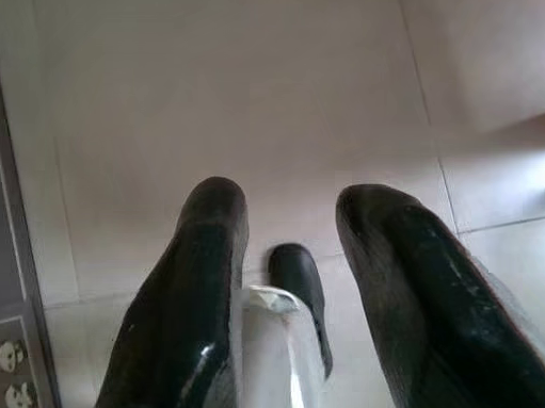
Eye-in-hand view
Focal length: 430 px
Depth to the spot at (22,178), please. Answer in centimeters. Around 69.3 cm
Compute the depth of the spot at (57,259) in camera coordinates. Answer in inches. Around 26.8 in
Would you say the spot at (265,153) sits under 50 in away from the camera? Yes
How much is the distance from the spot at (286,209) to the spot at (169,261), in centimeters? Around 56.8 cm
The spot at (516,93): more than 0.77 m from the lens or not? No
